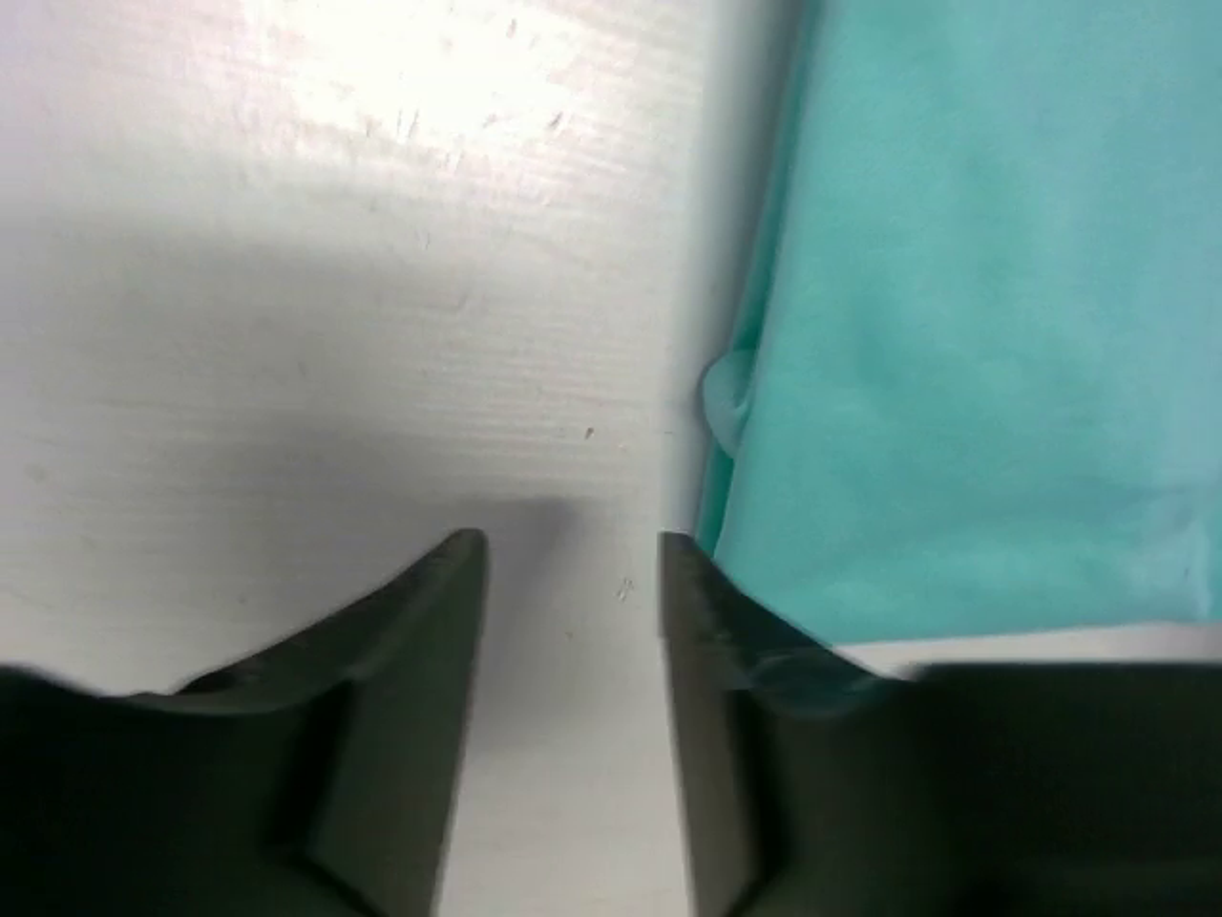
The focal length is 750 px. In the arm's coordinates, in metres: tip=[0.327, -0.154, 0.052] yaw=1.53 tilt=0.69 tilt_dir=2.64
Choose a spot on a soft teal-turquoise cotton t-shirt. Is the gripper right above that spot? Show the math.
Soft teal-turquoise cotton t-shirt: pixel (965, 386)
Spot straight below the gripper: (522, 493)
Error right in the picture ≈ 0.094 m
Error up in the picture ≈ 0.027 m
Picture right, in the arm's axes = (cos(yaw), sin(yaw)) = (cos(1.53), sin(1.53)) = (0.041, 0.999)
Picture up, in the arm's axes = (-sin(yaw), cos(yaw)) = (-0.999, 0.041)
Move = error right × picture right + error up × picture up = 0.094 × (0.041, 0.999) + 0.027 × (-0.999, 0.041) = (-0.023, 0.095) m
Target = tip + move = (0.327, -0.154) + (-0.023, 0.095) = (0.304, -0.059) m
Length of the move = √((-0.023)² + 0.095²) = 0.098 m
Lined up (within 0.02 m)? 0.098 ≥ 0.02, so no
